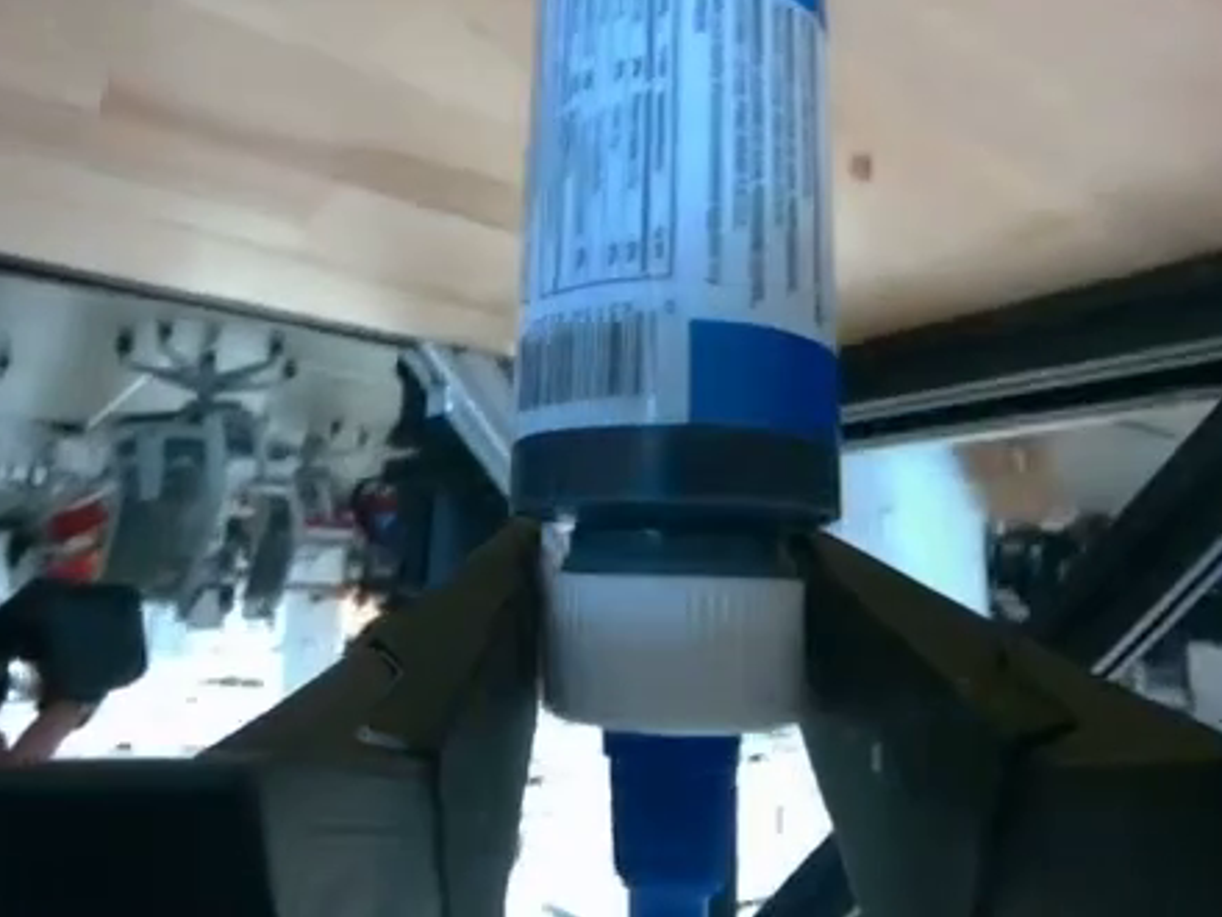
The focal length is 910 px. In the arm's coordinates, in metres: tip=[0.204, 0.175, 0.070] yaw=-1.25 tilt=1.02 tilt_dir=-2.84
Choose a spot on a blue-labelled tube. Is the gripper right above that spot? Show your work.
Blue-labelled tube: pixel (679, 173)
Spot straight below the gripper: (691, 41)
Gap right in the image: about -0.004 m
Gap up in the image: about 0.028 m (measured in the arm's xy plane; from this camera angle, the point appears below the landing spot)
Image right, in the arm's axes = (cos(yaw), sin(yaw)) = (cos(-1.25), sin(-1.25)) = (0.315, -0.949)
Image up, in the arm's axes = (-sin(yaw), cos(yaw)) = (0.949, 0.315)
Move = gap right * image right + gap up * image up = -0.004 * (0.315, -0.949) + 0.028 * (0.949, 0.315) = (0.025, 0.013) m
Target = tip + move = (0.204, 0.175) + (0.025, 0.013) = (0.229, 0.188) m
Distance to move = sqrt(0.025^2 + 0.013^2) = 0.028 m
Lined up (within 0.02 m)? 0.028 >= 0.02, so no
